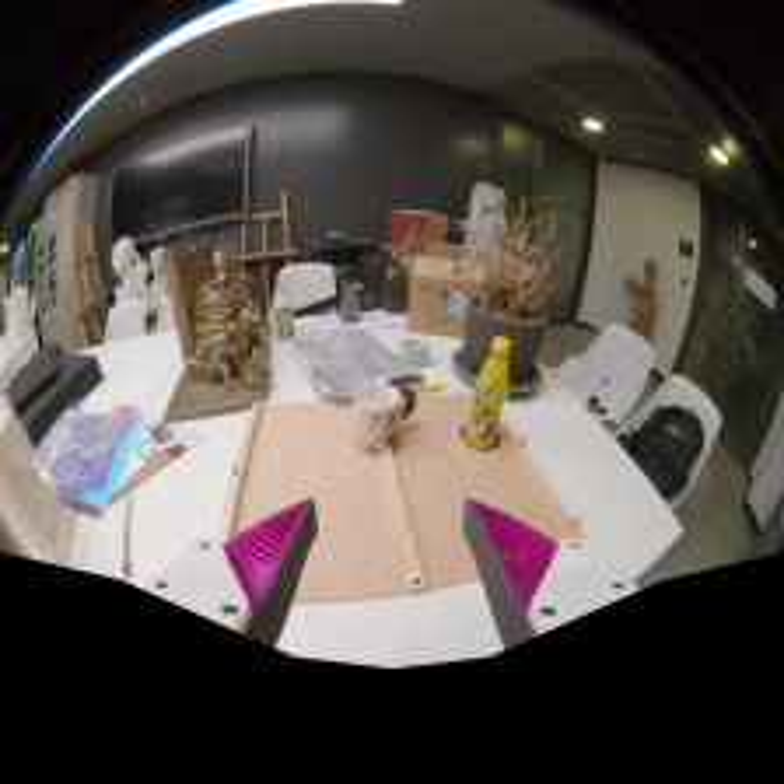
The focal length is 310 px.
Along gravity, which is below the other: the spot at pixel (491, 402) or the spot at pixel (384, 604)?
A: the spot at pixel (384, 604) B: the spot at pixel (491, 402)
A
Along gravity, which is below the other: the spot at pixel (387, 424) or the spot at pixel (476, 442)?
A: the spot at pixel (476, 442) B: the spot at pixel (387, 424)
A
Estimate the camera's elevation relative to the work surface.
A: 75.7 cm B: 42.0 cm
B
